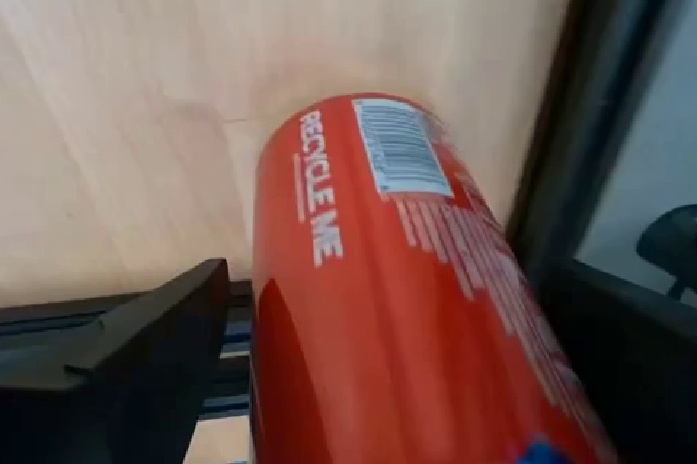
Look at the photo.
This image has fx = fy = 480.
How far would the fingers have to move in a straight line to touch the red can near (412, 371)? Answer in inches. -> 1.4in
